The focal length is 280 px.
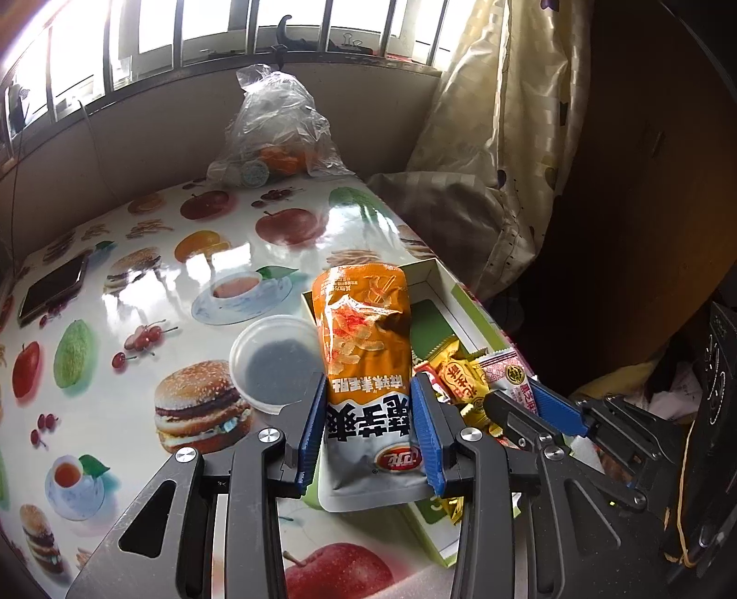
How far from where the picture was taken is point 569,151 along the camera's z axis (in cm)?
41.7

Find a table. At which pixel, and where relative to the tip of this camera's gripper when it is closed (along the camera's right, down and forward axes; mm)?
(138,286), offset (-272, -63, 129)

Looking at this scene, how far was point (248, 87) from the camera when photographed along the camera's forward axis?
0.956 ft

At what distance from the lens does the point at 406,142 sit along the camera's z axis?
2.044 feet

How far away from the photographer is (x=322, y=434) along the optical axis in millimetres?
99

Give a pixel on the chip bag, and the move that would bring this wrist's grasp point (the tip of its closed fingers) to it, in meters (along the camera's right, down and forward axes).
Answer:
(364, 350), offset (0.000, -0.017, -0.006)

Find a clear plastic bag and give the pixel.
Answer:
(277, 125)

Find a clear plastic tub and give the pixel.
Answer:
[272, 364]

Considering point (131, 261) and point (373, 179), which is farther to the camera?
point (373, 179)

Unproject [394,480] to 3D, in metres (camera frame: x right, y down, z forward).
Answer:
(0.011, 0.068, 0.098)

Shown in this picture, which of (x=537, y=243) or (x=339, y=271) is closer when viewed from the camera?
(x=339, y=271)

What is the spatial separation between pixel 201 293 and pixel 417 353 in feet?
0.765

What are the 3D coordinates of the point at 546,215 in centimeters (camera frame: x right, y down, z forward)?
(40.8, -21.2, 52.0)

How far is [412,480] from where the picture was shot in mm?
98

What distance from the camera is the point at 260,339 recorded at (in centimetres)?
18.1

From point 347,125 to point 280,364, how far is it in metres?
0.566

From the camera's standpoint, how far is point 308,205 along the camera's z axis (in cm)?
38.8

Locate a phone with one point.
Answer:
(51,290)

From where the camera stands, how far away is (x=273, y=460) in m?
0.072

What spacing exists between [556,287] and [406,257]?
0.714 meters

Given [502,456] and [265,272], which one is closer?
[502,456]

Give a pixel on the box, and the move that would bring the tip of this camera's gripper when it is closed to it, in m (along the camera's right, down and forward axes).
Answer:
(435, 272), offset (0.075, -0.075, 0.167)

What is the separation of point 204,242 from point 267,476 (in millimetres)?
339
